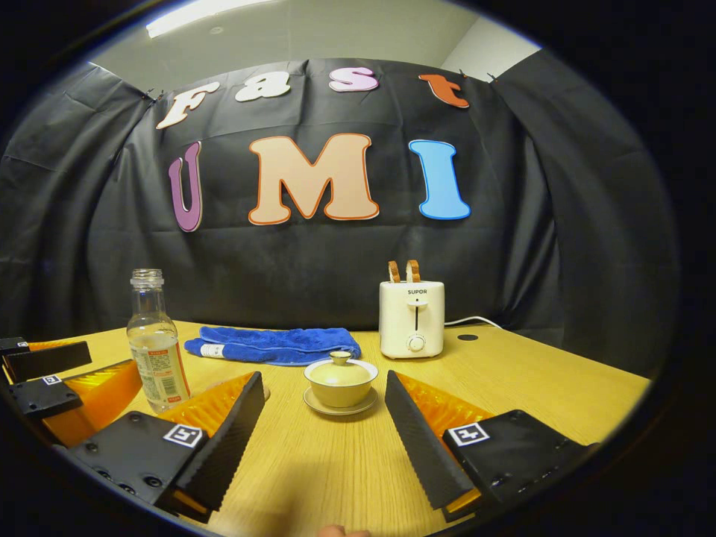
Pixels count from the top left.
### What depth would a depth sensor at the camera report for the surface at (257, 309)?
About 68.6 cm

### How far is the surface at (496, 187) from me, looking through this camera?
About 66.6 cm

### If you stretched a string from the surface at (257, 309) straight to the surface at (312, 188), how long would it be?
About 45.6 cm

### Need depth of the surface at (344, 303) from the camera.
About 69.6 cm

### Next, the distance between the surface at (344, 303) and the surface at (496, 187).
About 67.2 cm

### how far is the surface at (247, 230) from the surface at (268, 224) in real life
About 7.3 cm

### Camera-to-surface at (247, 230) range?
About 64.3 cm

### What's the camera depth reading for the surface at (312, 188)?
About 64.1 cm

